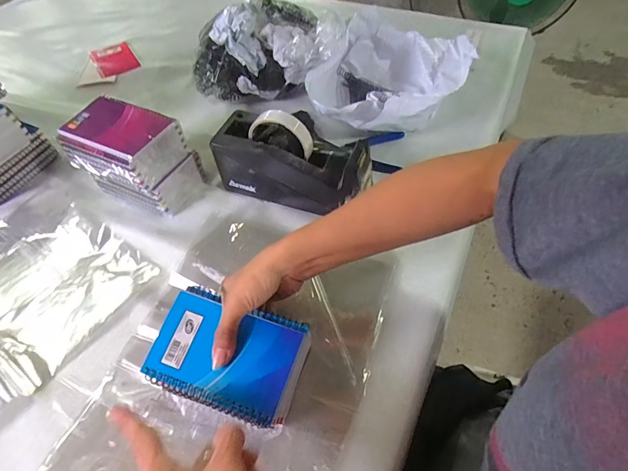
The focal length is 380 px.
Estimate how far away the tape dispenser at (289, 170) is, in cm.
49.9
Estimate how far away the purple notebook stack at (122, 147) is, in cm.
52.6
